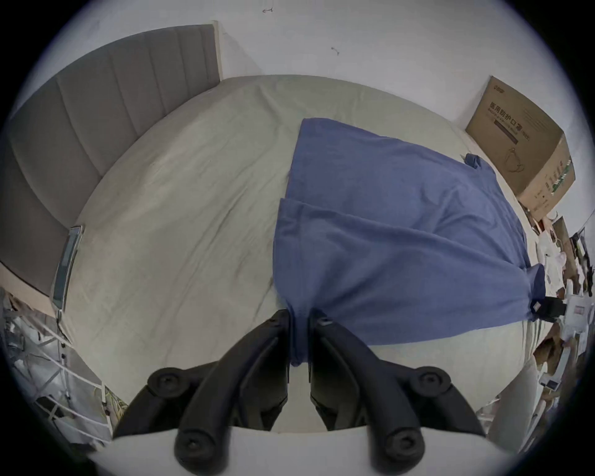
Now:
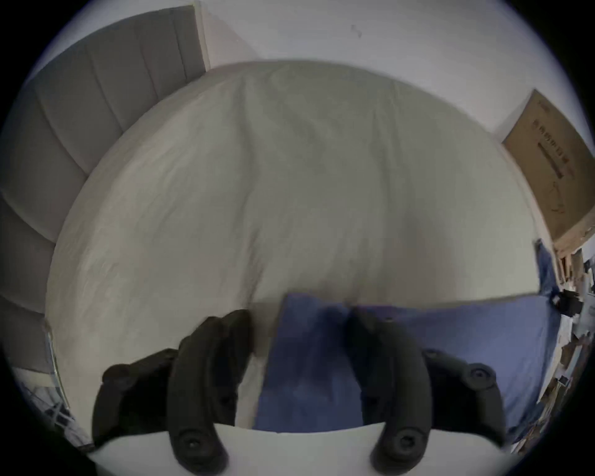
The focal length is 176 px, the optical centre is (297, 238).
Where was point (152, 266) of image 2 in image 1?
[234, 145]
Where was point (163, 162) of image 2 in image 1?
[226, 120]
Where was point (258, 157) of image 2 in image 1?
[281, 119]
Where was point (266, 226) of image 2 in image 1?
[289, 134]
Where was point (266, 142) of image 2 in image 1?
[283, 115]
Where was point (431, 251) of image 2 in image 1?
[361, 144]
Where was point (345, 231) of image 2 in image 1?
[320, 135]
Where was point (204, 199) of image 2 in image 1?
[259, 128]
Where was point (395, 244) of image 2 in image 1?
[342, 140]
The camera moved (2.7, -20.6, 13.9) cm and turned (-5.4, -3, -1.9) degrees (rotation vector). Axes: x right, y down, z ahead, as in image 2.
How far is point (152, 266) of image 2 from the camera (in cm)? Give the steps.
Same point in image 1: (234, 145)
Lens distortion: too large to triangulate
Estimated depth ≈ 10.8 cm
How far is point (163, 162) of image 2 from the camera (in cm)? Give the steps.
Same point in image 1: (226, 120)
Lens distortion: too large to triangulate
Estimated depth ≈ 15.9 cm
